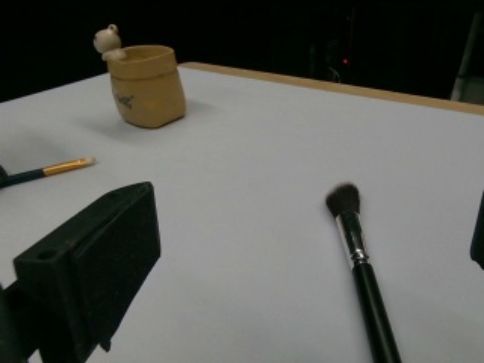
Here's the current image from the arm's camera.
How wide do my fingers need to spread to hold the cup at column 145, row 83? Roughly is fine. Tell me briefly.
The estimated width of the cup at column 145, row 83 is 7 cm.

